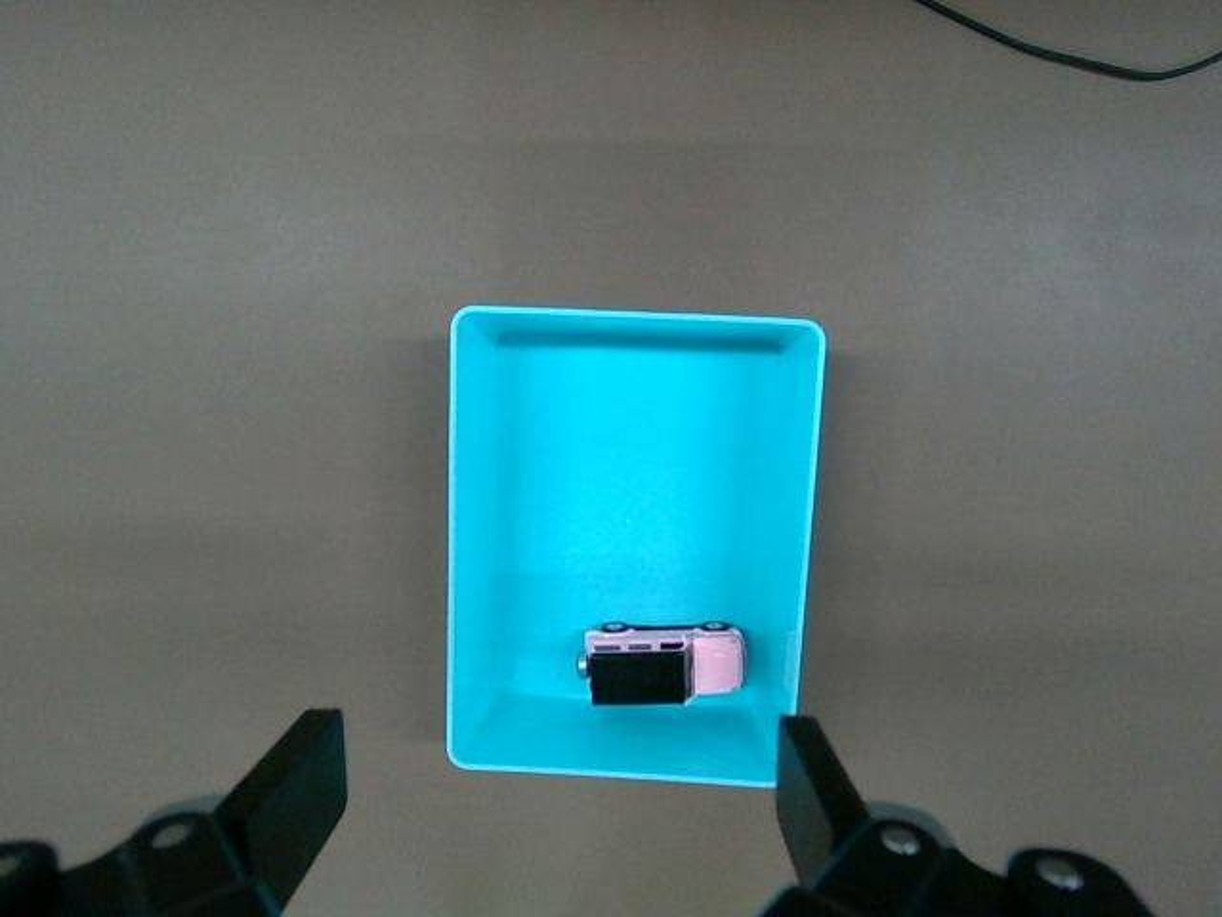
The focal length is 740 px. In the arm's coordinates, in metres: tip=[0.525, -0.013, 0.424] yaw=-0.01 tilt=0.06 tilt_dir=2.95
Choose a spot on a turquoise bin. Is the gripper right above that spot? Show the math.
Turquoise bin: pixel (634, 449)
Going straight down, the gripper lands at: (627, 482)
Gap right in the image ≈ 0.006 m
Gap up in the image ≈ 0.025 m
Image right, in the arm's axes = (cos(yaw), sin(yaw)) = (cos(-0.01), sin(-0.01)) = (1.000, -0.010)
Image up, in the arm's axes = (-sin(yaw), cos(yaw)) = (0.010, 1.000)
Move = gap right × image right + gap up × image up = 0.006 × (1.000, -0.010) + 0.025 × (0.010, 1.000) = (0.006, 0.025) m
New position = tip + move = (0.525, -0.013) + (0.006, 0.025) = (0.531, 0.012) m
Distance to move = √(0.006² + 0.025²) = 0.026 m
Lined up (within 0.02 m)? 0.026 ≥ 0.02, so no
